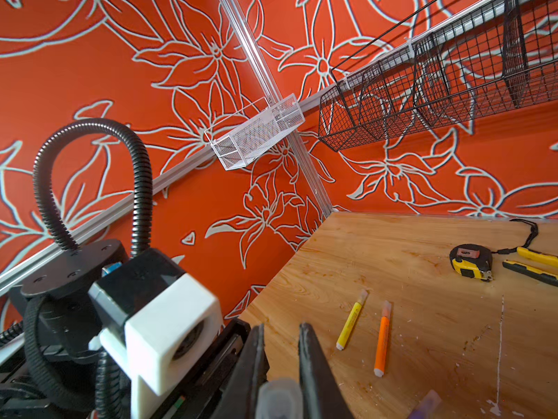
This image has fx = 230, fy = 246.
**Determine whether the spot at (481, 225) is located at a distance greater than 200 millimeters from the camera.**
Yep.

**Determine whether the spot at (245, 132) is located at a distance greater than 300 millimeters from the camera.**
Yep.

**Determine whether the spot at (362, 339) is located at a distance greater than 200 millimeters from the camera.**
Yep.

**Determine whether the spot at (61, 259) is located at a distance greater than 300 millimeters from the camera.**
Nope.

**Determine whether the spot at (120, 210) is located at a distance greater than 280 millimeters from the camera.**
Yep.

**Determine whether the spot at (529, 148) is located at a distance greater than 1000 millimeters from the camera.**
Nope.

